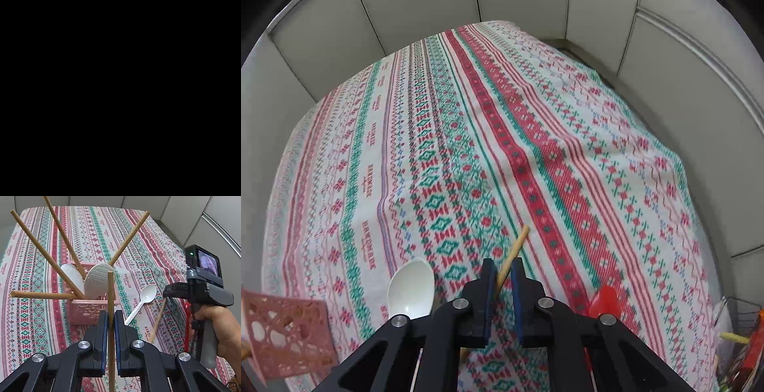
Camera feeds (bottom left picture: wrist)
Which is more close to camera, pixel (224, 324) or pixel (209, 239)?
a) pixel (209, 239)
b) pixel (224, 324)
b
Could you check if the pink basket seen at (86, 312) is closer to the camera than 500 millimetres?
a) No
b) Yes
b
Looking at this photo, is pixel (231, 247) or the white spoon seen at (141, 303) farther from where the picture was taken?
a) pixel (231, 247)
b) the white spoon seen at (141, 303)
a
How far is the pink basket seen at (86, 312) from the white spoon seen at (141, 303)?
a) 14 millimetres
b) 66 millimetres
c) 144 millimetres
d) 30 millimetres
c
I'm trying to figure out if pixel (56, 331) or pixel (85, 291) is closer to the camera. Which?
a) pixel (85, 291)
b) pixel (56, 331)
a
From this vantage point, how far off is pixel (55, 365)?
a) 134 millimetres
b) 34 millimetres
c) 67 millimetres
c
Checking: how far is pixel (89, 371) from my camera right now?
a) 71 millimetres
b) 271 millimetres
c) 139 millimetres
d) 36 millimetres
a
